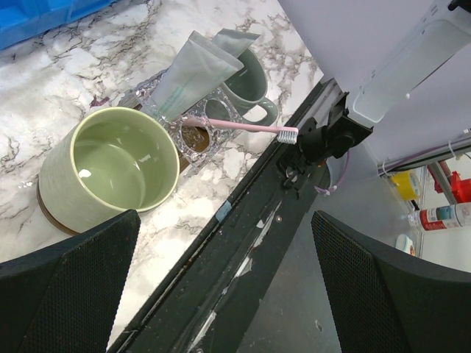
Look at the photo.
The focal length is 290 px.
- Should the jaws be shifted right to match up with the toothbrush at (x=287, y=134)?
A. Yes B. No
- A. Yes
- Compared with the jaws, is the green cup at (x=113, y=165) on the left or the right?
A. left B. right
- A. left
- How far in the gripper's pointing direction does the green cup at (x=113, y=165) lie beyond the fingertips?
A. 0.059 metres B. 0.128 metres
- B. 0.128 metres
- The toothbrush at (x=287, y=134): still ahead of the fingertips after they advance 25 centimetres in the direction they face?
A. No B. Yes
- A. No
